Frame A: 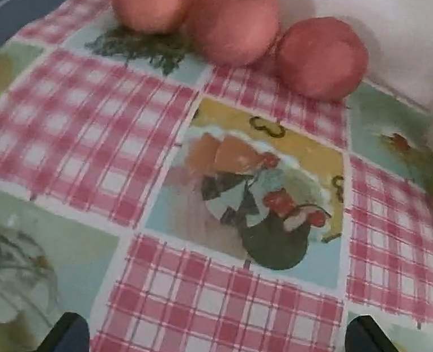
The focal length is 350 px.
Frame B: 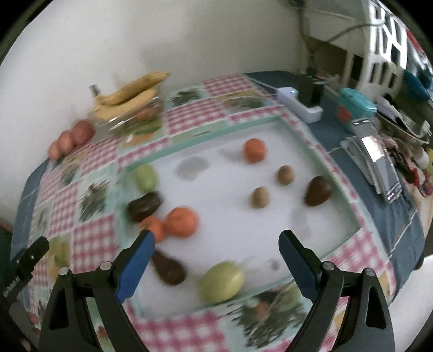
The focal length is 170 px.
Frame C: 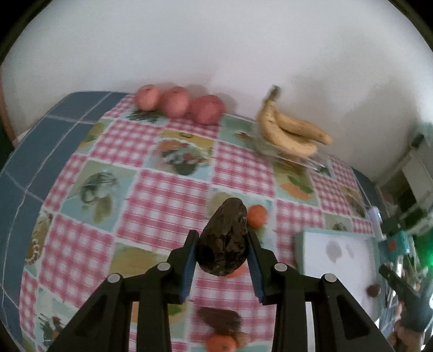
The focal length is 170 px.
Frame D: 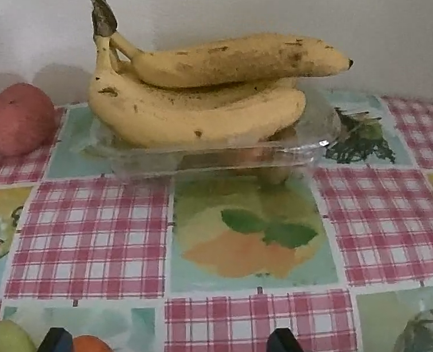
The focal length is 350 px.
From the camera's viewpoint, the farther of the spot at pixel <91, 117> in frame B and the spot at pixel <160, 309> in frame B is the spot at pixel <91, 117> in frame B.
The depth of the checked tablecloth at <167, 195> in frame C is 0.261 m.
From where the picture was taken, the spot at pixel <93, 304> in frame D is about 0.213 m away.
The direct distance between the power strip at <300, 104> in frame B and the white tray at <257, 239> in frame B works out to 0.293 m.
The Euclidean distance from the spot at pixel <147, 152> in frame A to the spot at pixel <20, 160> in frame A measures 0.079 m.
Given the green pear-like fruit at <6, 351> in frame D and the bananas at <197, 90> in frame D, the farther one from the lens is the bananas.
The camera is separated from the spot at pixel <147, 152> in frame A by 0.210 m.
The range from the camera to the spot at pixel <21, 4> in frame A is 0.288 m.
